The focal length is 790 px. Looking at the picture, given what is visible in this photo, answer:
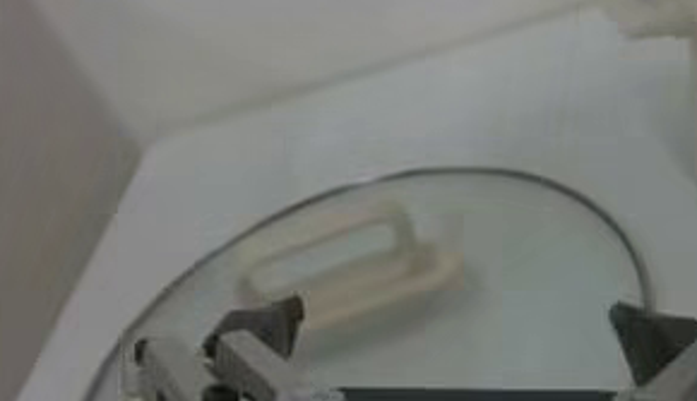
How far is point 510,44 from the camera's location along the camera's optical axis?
24.51 inches

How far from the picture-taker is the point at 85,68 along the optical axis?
0.689 meters

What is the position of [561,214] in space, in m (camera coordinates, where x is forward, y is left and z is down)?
(0.417, -0.114, 0.007)

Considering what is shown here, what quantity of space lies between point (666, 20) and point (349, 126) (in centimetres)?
33.4

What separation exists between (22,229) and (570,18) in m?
0.535

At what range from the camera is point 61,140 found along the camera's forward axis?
725 mm

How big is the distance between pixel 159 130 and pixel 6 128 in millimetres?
133

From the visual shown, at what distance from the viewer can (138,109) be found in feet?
2.317

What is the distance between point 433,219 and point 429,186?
37mm

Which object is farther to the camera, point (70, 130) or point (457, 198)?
point (70, 130)

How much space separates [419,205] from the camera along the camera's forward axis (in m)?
0.470

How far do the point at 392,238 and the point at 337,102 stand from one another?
0.918 ft

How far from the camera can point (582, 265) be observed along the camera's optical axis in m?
0.377

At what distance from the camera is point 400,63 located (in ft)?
2.182

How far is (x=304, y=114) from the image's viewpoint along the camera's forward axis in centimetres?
64.4

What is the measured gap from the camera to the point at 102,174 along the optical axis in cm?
74.1

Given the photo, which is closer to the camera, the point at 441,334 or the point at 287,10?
the point at 441,334

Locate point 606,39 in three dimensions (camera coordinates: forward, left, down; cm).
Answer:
(57.3, -19.6, -12.1)

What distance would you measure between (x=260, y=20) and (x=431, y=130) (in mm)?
201

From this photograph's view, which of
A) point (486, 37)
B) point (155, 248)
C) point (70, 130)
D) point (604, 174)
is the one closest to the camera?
point (604, 174)

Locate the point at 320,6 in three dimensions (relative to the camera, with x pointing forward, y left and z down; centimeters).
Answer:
(65.1, 2.2, -16.3)

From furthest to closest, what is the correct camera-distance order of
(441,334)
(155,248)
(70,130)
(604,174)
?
1. (70,130)
2. (155,248)
3. (604,174)
4. (441,334)

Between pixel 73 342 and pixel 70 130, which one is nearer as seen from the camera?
pixel 73 342
